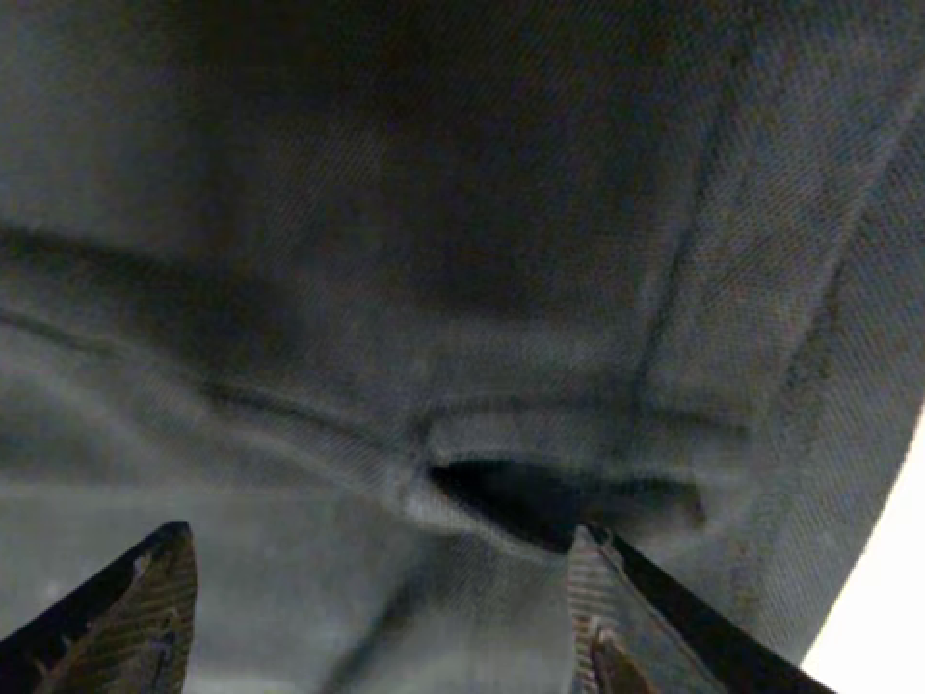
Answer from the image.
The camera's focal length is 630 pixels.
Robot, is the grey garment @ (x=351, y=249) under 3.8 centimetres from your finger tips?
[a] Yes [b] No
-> b
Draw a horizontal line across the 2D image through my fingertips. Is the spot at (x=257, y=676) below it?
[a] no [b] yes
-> b
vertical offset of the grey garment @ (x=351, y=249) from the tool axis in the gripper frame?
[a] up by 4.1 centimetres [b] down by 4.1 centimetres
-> a
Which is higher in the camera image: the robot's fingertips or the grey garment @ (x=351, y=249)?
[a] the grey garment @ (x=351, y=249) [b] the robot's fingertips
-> a
